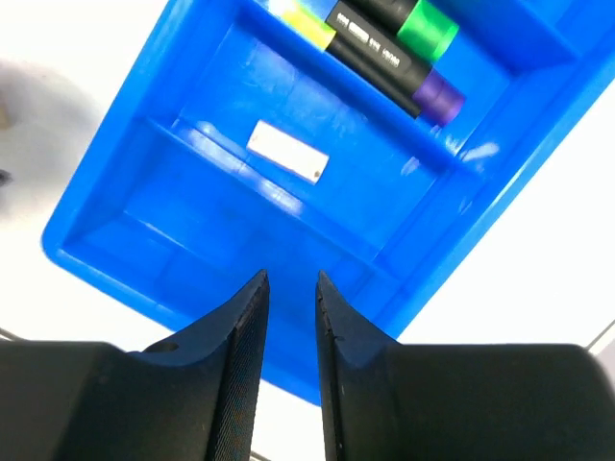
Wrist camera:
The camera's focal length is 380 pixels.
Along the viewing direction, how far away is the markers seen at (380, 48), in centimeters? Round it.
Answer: I'd estimate 24 centimeters.
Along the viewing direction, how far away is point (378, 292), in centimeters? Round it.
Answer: I'd estimate 26 centimeters.
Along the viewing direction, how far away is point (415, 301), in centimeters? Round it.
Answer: I'd estimate 22 centimeters.
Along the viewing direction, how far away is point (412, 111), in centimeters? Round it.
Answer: I'd estimate 25 centimeters.
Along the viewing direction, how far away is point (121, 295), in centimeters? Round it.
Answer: I'd estimate 21 centimeters.
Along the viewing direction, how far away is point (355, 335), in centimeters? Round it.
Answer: I'd estimate 8 centimeters.
